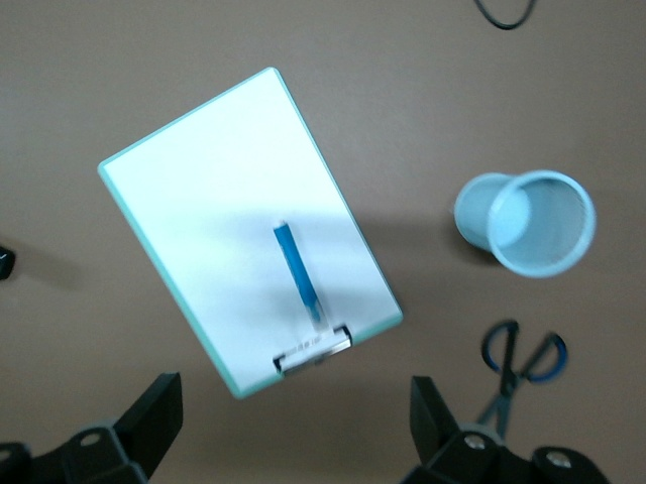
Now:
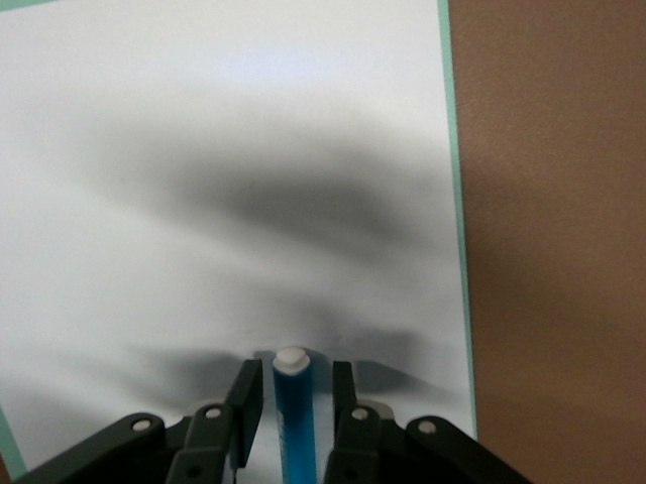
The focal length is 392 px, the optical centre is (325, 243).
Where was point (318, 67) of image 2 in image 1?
[252, 119]
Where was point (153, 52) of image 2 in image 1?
[198, 133]
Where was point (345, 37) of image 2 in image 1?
[257, 106]
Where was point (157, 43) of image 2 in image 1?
[198, 130]
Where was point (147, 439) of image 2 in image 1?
on the gripper
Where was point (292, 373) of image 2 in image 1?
[279, 226]
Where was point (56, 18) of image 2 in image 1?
[164, 134]
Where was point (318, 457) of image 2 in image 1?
[304, 265]
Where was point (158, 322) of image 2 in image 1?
[226, 228]
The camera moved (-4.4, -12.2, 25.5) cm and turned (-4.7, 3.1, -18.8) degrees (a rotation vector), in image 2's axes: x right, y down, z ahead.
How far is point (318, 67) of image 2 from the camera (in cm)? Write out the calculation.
Same point in image 1: (252, 119)
Lens distortion: small
Without the rotation = (252, 119) rotated by (4.7, -3.1, 18.8) degrees = (279, 60)
Shift in x = 279 − 318 = -39 px
Pixels from centre = 279 − 325 = -46 px
Depth = (focal length × move right − pixels from centre × move ahead) ÷ shift = (392 × (-4.4) − (-46) × 25.5) ÷ (-39) = (-1724.8 − (-1173)) ÷ (-39) = -551.8 ÷ (-39) = 14.1 cm
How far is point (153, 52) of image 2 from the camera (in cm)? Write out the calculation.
Same point in image 1: (198, 133)
Lens distortion: small
Without the rotation = (198, 133) rotated by (4.7, -3.1, 18.8) degrees = (220, 55)
Shift in x = 220 − 153 = 67 px
Pixels from centre = 220 − 325 = -105 px
Depth = (focal length × move right − pixels from centre × move ahead) ÷ shift = (392 × (-4.4) − (-105) × 25.5) ÷ 67 = (-1724.8 − (-2677.5)) ÷ 67 = 952.7 ÷ 67 = 14.2 cm
